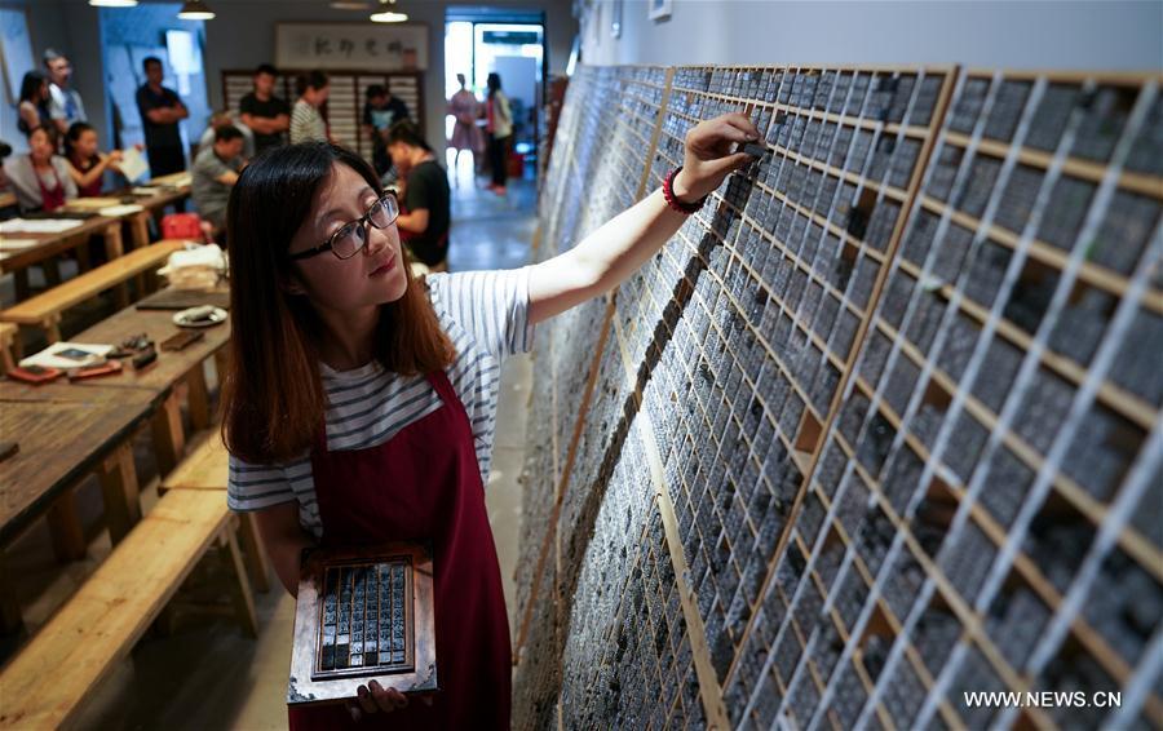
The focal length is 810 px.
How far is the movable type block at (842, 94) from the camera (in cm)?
87.2
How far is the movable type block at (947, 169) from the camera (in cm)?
64.0
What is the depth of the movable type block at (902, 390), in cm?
63.9
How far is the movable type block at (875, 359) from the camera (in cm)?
69.0
